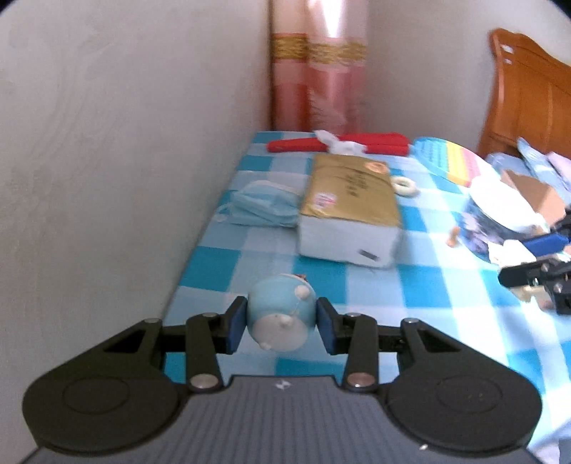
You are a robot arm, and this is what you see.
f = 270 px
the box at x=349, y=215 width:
93 mm
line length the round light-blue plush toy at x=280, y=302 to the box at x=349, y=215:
125 mm
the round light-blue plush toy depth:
136 mm
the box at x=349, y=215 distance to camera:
231 mm
